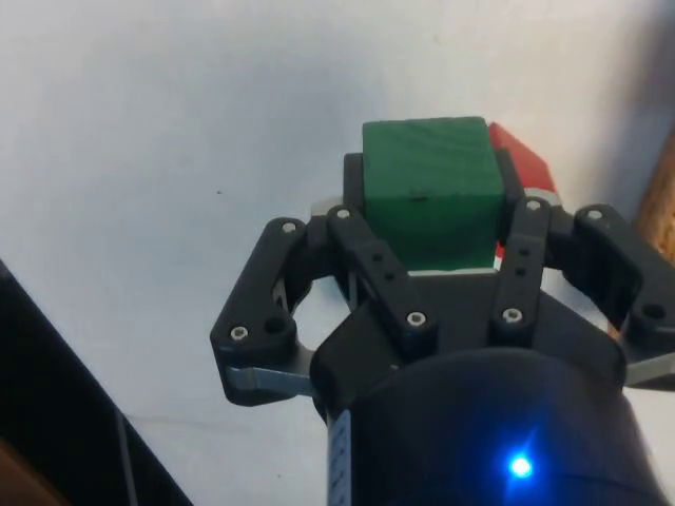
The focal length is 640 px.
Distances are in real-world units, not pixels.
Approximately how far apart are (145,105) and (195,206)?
0.259 feet

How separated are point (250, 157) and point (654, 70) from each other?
23.9 centimetres

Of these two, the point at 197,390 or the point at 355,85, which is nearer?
the point at 355,85

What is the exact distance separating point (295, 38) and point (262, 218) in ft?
0.439

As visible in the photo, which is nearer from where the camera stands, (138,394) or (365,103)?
(365,103)

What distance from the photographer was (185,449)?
0.678 meters

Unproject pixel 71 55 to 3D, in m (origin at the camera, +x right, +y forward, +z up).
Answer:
(-0.148, 0.357, 0.116)

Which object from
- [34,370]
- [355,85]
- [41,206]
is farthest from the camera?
[34,370]

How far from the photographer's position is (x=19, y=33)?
1.143 feet

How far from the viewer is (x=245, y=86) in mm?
370

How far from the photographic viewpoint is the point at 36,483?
0.820 metres

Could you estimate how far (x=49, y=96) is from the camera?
0.376 meters

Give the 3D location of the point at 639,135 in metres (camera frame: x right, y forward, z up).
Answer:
(0.181, 0.391, 0.078)

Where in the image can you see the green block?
(432, 189)

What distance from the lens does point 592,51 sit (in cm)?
35.2

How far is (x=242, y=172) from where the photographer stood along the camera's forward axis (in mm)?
414

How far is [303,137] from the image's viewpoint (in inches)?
15.51

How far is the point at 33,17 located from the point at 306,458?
501mm
